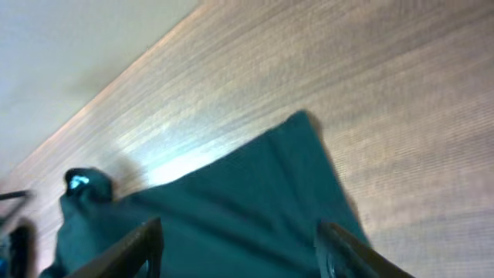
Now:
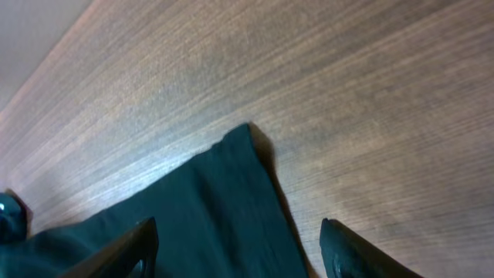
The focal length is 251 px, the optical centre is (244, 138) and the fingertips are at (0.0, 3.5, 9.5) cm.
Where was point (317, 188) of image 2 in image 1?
[349, 147]
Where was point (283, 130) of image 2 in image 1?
[327, 113]
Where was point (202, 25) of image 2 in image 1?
[269, 48]
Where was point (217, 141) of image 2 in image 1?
[282, 122]
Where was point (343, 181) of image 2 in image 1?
[366, 142]
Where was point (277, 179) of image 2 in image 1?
[324, 143]
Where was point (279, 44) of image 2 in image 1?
[325, 62]
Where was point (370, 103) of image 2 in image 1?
[382, 96]
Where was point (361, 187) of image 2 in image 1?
[376, 144]
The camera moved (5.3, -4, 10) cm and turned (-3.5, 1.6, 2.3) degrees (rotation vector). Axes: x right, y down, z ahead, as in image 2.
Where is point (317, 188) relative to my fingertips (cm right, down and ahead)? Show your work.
Same point in image 1: (349, 147)
Lens distortion: small
Corrected for the turn = (349, 147) rotated by (3.5, -1.6, -2.3) degrees = (341, 128)
Disparity in y = 128 - 188 = -60 px
Pixels from centre = 128 - 138 = -10 px
Depth = (focal length · move down - pixels from centre · move ahead) / disparity = (251 · (-4) - (-10) · 10) / (-60) = (-1004 - (-100)) / (-60) = -904 / (-60) = 15.1 cm
Right of the camera = (x - centre x) · depth / focal length = (317 - 244) · 15.1 / 251 = 4.4 cm
Down from the camera = (y - centre y) · depth / focal length = (188 - 138) · 15.1 / 251 = 3.0 cm
Offset = (right, down, depth) - fingertips = (4.4, 3.0, 15.1) - (0.0, 3.5, 9.5) = (4.4, -0.5, 5.6) cm
Between the fingers? no
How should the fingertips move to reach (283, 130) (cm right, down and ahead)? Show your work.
Same point in image 1: (327, 113)
Lens distortion: small
Corrected for the turn = (327, 113) rotated by (3.5, -1.6, -2.3) degrees = (319, 95)
Disparity in x = 319 - 283 = 36 px
Pixels from centre = 319 - 244 = 75 px
Depth = (focal length · move right - pixels from centre · move ahead) / disparity = (251 · 5.3 - 75 · 10) / 36 = (1330.3 - 750) / 36 = 580.3 / 36 = 16.1 cm
Right of the camera = (x - centre x) · depth / focal length = (283 - 244) · 16.1 / 251 = 2.5 cm
Down from the camera = (y - centre y) · depth / focal length = (130 - 138) · 16.1 / 251 = -0.5 cm
Offset = (right, down, depth) - fingertips = (2.5, -0.5, 16.1) - (0.0, 3.5, 9.5) = (2.5, -4.0, 6.6) cm
Between the fingers? no
